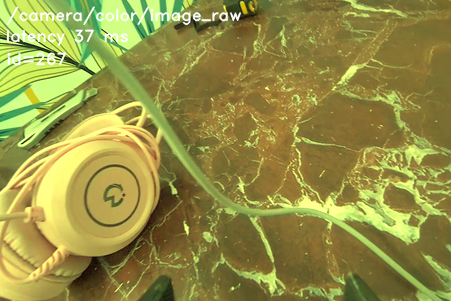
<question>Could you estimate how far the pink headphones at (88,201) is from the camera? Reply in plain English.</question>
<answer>21.7 centimetres or so.</answer>
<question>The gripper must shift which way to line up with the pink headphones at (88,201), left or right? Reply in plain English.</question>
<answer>Left!</answer>
